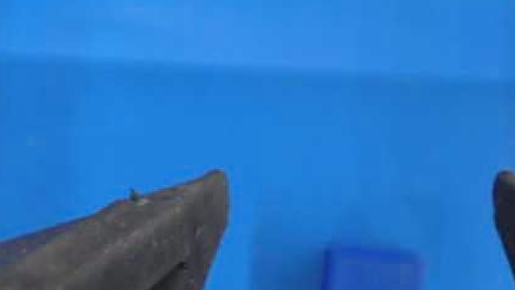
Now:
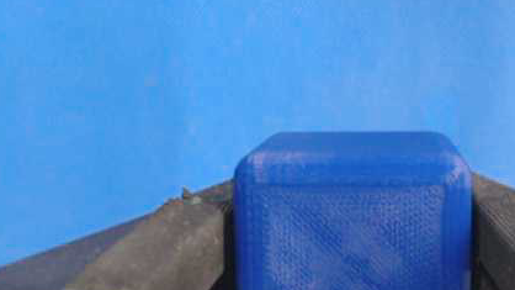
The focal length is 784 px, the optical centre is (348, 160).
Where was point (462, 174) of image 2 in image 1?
moved
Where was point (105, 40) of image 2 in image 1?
hidden
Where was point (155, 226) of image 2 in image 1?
on the gripper
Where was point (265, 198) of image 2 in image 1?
moved
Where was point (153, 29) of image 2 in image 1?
hidden
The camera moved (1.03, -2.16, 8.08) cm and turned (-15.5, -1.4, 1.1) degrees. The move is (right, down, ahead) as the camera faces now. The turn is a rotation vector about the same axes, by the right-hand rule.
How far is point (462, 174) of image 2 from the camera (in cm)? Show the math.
Match in image 1: it moved, so can't triangulate
Depth by eye ≈ 12.3 cm
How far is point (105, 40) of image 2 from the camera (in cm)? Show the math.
Match in image 1: hidden, so can't triangulate
Depth by eye ≈ 25.6 cm
